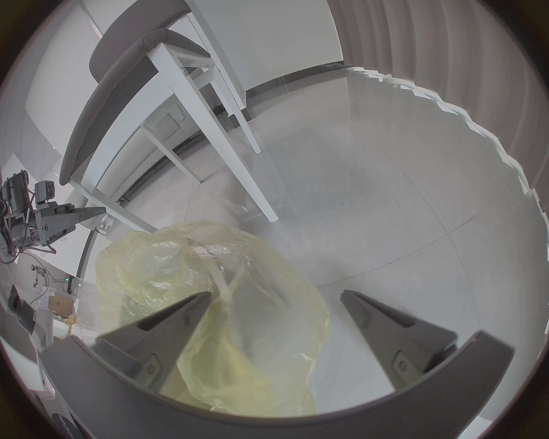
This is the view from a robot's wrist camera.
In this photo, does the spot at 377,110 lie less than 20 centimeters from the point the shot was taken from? No.
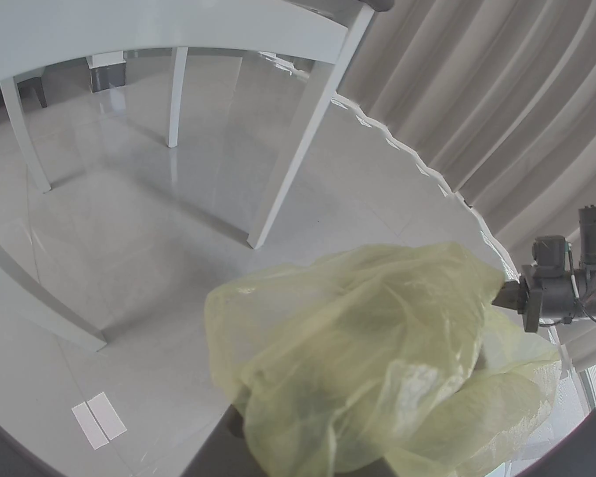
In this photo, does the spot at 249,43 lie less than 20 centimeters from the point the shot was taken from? Yes.
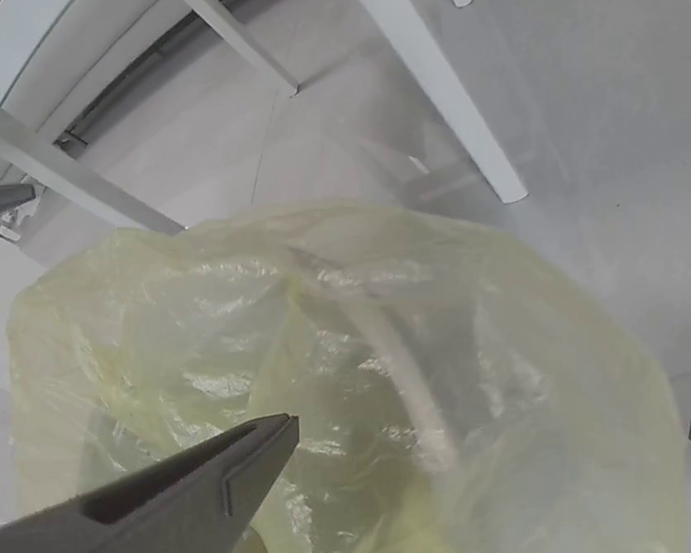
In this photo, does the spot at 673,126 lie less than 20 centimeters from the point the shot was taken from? No.
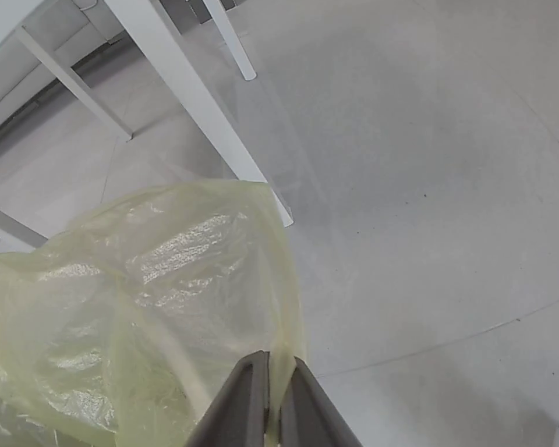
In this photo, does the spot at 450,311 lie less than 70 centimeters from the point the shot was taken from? Yes.
